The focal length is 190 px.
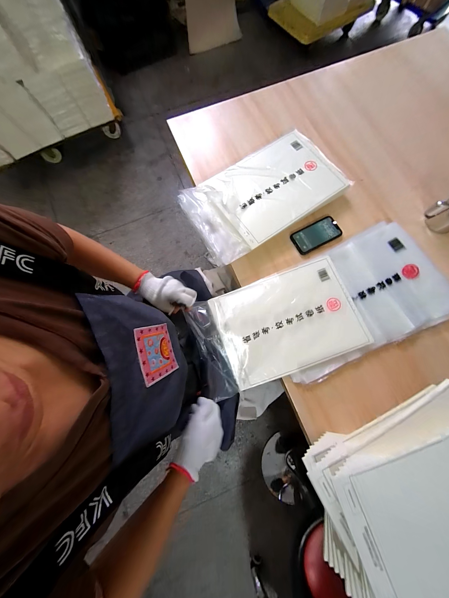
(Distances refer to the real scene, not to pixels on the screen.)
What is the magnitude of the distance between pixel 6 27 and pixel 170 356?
189.4cm

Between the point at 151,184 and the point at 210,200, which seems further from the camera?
the point at 151,184

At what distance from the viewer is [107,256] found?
1.362 feet

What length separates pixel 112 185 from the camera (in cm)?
163.8

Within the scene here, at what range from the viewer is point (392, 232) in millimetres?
576

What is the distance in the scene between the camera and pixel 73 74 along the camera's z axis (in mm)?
1194

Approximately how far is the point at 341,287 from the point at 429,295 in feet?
0.763

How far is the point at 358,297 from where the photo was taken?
546mm

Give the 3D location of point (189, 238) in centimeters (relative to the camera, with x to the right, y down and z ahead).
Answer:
(-27.4, -48.0, 151.7)

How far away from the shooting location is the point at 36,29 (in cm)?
100.2

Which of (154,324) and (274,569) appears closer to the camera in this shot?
(154,324)

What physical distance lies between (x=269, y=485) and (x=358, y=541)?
129.6 cm

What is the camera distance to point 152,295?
0.445m

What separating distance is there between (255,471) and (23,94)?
8.773 ft

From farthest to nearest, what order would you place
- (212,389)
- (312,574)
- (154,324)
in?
1. (312,574)
2. (212,389)
3. (154,324)

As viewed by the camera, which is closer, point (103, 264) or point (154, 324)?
point (154, 324)

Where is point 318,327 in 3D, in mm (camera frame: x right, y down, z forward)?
(252, 75, 514)

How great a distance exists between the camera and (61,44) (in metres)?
1.082

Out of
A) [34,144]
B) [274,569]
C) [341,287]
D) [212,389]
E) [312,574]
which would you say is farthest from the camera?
[34,144]

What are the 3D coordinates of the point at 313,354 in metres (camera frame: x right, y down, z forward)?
(0.232, 0.146, 0.505)

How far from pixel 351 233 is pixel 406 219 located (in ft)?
0.653

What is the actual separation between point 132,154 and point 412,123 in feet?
6.115

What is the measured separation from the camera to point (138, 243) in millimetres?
1537
